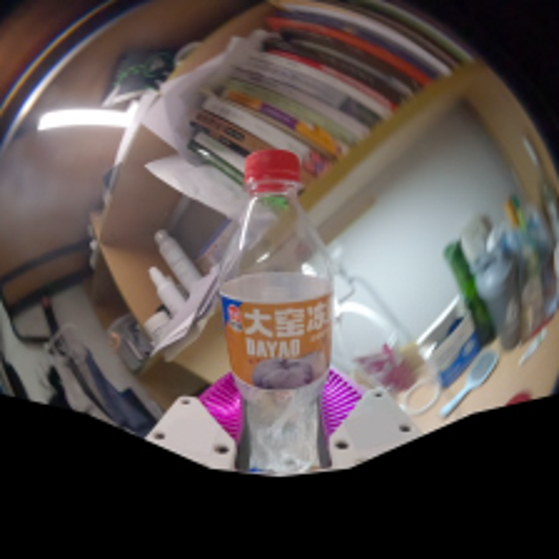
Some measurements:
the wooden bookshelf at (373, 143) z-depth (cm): 17.4
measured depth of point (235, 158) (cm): 29.3
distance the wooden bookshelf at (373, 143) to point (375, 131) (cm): 1.5
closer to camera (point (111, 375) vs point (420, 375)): point (420, 375)
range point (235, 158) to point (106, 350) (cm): 88.1
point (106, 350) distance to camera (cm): 63.5
